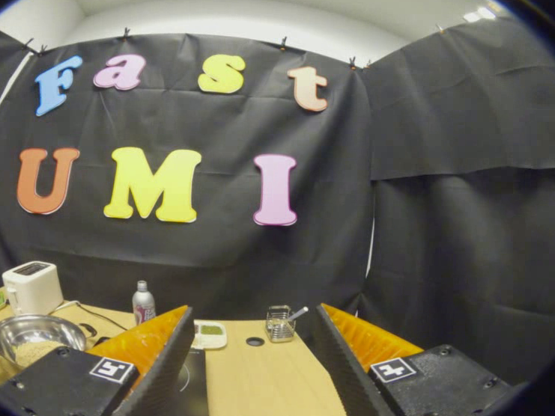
Query: distance from camera to the surface at column 84, row 171?
a) 133.3cm
b) 491.4cm
c) 255.9cm
d) 69.4cm
Result: d)
Query: Check if the surface at column 258, row 155 is closer to camera than the surface at column 147, row 208.
a) No
b) Yes
Result: a)
Query: What is the Euclidean distance between the surface at column 80, row 259 and the surface at column 424, row 169?
a) 67.7cm
b) 133.6cm
c) 34.3cm
Result: b)
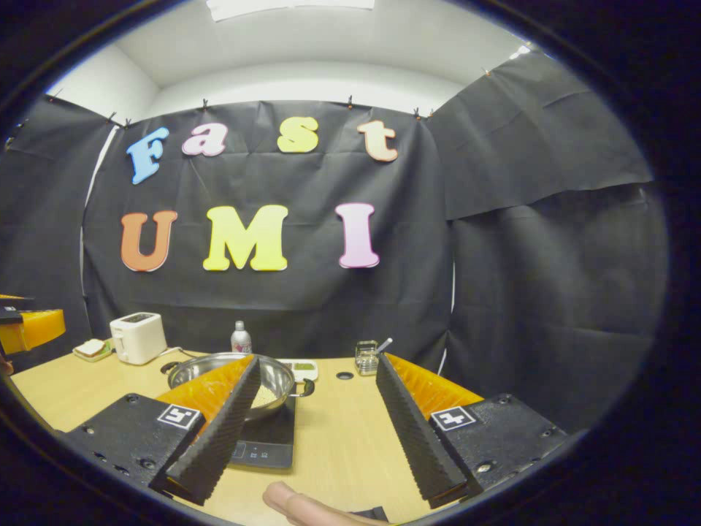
Query: distance from camera to the surface at column 472, row 226?
a) 61.2cm
b) 87.0cm
c) 43.0cm
Result: b)
Query: Check if the surface at column 433, row 169 is closer to camera than the surface at column 132, row 288.
a) Yes
b) No
Result: b)
Query: What is the Euclidean distance between the surface at column 342, row 240 and the surface at column 472, row 226?
a) 80.4cm
b) 38.2cm
c) 116.7cm
d) 55.5cm
Result: d)
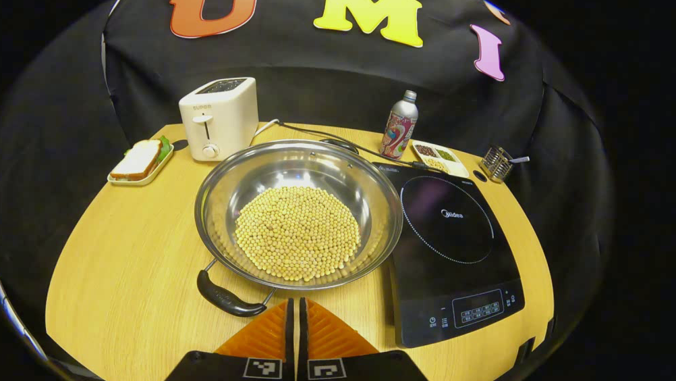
Query: distance from camera to the surface at column 452, row 324?
a) 28.5cm
b) 10.3cm
c) 47.3cm
d) 17.1cm
Result: d)
Query: Check if the surface at column 322, row 187 is closer to camera than the surface at column 412, row 122.
a) Yes
b) No
Result: a)
Query: What is the Euclidean distance between the surface at column 409, row 223 and the surface at column 448, row 184?
a) 31.0cm
b) 59.4cm
c) 16.2cm
d) 8.5cm
Result: c)
